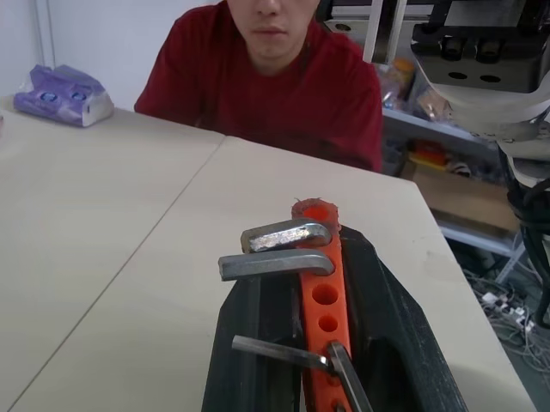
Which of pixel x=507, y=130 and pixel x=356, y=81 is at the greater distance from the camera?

Pixel x=356, y=81.

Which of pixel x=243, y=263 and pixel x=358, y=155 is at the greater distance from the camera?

Pixel x=358, y=155.

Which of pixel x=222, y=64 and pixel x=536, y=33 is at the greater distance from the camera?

Pixel x=222, y=64.

